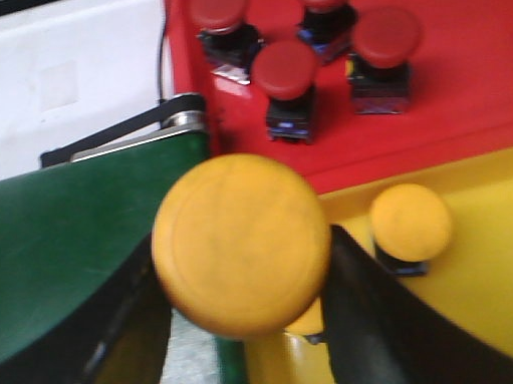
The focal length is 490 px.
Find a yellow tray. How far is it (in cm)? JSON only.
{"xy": [495, 283], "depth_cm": 29.0}
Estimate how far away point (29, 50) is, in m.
0.426
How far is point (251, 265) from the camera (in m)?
0.097
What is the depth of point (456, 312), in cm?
28.7
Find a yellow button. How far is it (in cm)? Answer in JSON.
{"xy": [243, 234], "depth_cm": 9.9}
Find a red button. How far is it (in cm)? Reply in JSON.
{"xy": [285, 67], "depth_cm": 28.5}
